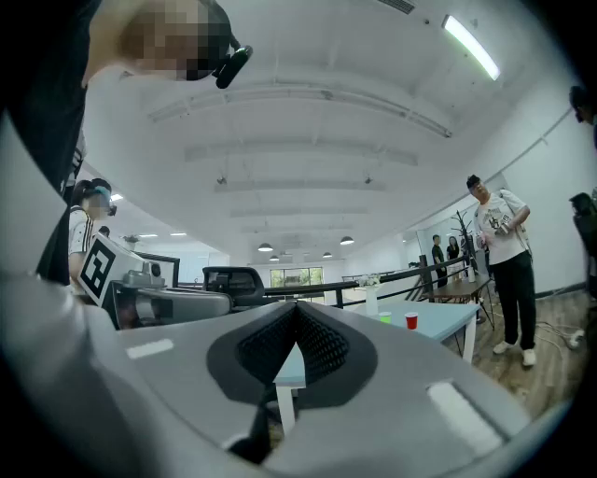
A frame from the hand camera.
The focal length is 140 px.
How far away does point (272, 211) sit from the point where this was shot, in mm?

Estimated at 5298 mm.

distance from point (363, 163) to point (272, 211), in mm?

About 3487 mm.

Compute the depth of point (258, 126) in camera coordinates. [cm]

221.3 cm, roughly.

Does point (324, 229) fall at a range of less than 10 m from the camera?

Yes.

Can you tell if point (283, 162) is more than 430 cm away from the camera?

No.

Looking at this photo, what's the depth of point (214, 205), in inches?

It's 179.1 in away.

